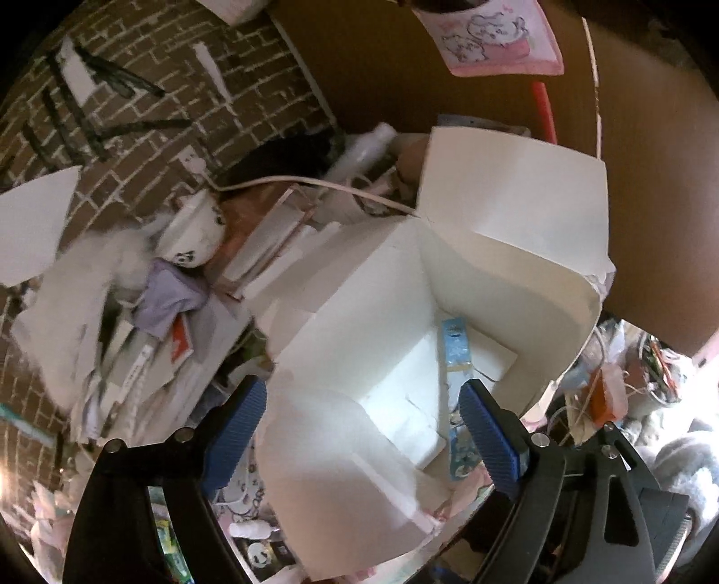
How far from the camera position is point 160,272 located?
0.967 ft

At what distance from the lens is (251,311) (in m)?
0.322

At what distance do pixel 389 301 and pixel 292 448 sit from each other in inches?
5.43

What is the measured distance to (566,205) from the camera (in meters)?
0.117

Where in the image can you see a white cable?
[299,179]

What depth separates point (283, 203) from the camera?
0.319 metres

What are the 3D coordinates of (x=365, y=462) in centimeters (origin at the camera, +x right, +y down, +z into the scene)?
(0.3, 8.8, 13.8)

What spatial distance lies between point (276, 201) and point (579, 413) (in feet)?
2.803

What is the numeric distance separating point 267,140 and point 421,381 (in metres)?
0.625

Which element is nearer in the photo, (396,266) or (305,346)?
(305,346)

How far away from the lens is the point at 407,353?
29.4cm

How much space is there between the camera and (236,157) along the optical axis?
0.528m

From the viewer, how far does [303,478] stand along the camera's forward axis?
131mm

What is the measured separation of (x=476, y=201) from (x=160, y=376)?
15.65 inches

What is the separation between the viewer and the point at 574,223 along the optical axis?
0.385 ft

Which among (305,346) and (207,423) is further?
(305,346)

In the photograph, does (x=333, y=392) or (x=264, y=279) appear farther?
(x=264, y=279)

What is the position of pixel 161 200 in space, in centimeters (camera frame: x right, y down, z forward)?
(-42.1, -22.5, 44.8)
